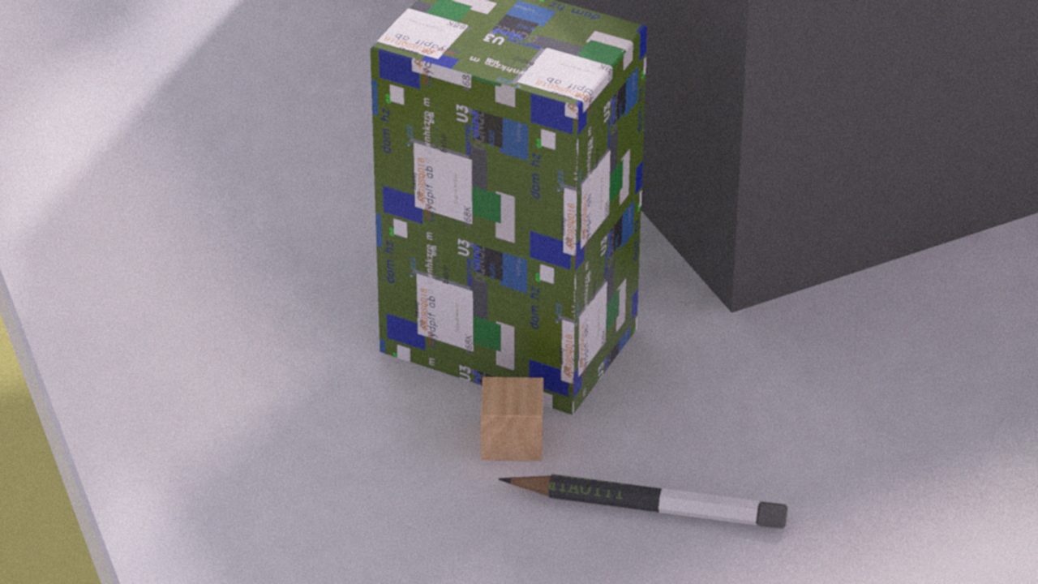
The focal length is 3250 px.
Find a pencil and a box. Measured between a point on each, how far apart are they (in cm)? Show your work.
Pencil: at (655, 500), depth ≈ 131.0 cm
Box: at (508, 190), depth ≈ 130.4 cm
Difference in the image plane ≈ 13.8 cm
Depth difference = 131.0 − 130.4 = 0.6 cm
Total distance = √(difference in the image plane² + depth difference²) = √(13.8² + 0.6²) = 13.8 cm
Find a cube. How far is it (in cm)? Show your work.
Pixel: (512, 418)
Opposite edges: (511, 459), (512, 377)
Span in pixels = √((512 − 511)² + (459 − 377)²) = 82 px
Real span ≈ 3.4 cm
Depth = focal length × real span ÷ span in pixels = 3250 × 3.4 ÷ 82 = 134.8 cm
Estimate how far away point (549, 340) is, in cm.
134.2
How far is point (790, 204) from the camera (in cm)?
139.4
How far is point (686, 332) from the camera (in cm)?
140.5
